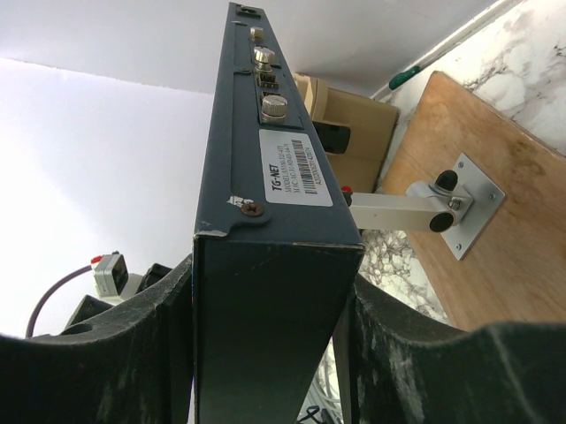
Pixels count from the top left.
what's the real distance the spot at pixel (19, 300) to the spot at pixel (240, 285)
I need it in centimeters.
108.5 centimeters

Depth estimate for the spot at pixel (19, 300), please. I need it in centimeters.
90.0 centimeters

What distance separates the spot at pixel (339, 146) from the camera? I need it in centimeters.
64.3 centimeters

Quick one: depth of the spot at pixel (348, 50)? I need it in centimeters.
63.5 centimeters

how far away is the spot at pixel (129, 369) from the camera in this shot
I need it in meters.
0.071 meters

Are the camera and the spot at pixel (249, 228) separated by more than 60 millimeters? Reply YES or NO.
YES

